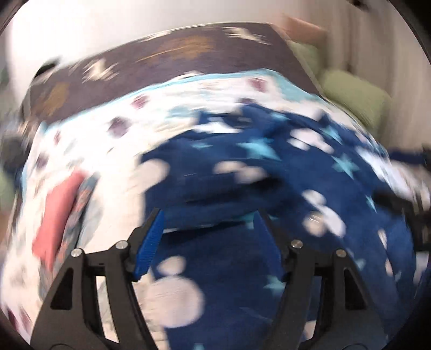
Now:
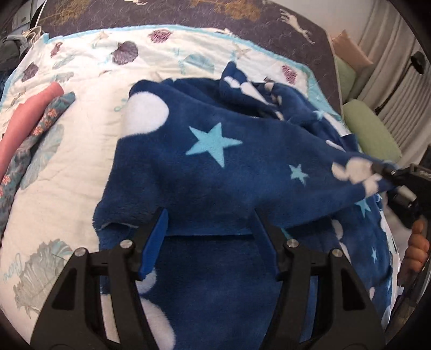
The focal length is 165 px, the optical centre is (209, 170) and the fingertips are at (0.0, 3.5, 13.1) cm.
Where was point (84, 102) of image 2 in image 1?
[106, 178]
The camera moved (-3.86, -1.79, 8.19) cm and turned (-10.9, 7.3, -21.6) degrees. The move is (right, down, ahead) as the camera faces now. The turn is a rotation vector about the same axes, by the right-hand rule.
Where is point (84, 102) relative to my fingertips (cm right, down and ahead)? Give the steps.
Match in image 1: (106, 178)
Lens distortion: too large to triangulate
Depth ≈ 19.7 cm
Right of the camera ≈ -20.4 cm
Down from the camera ≈ -11.2 cm
From the fingertips = (right, down, depth) - fingertips = (-20.4, -11.2, 19.7) - (0.0, 3.5, 13.1) = (-20.4, -14.7, 6.6) cm
If I closed now, would that point be between the fingertips? no
